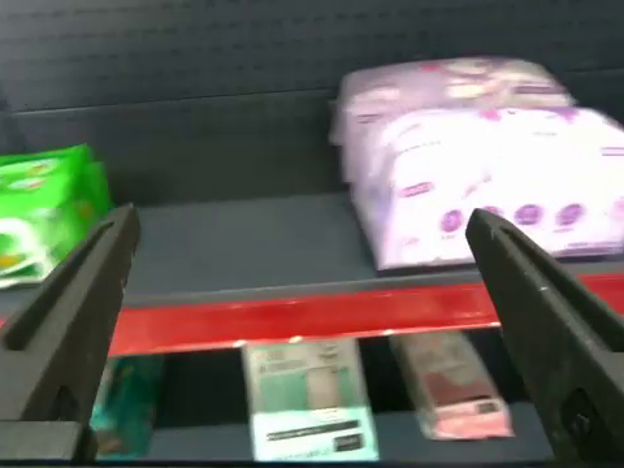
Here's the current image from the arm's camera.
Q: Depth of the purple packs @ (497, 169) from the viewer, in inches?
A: 12.8 inches
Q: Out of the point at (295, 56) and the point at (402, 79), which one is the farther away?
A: the point at (295, 56)
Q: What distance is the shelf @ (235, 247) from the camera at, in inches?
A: 15.4 inches
